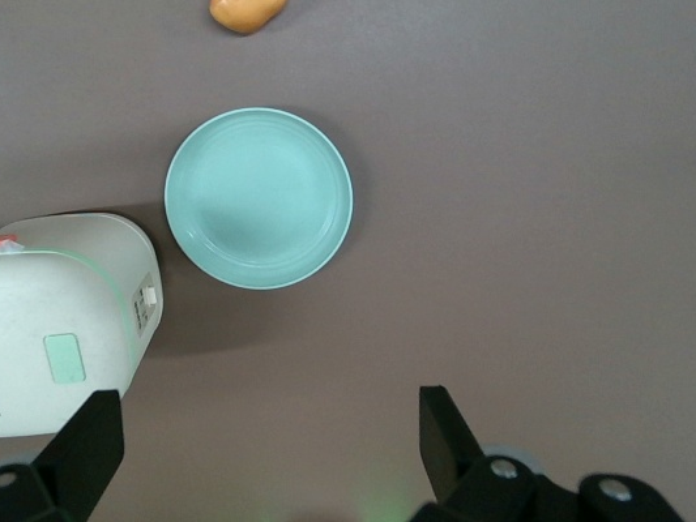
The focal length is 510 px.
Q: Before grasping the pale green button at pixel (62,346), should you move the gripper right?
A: no
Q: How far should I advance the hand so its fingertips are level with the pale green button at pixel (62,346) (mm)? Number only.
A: 235
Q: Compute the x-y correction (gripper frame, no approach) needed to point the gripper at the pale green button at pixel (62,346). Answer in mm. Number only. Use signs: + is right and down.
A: [-188, 87]
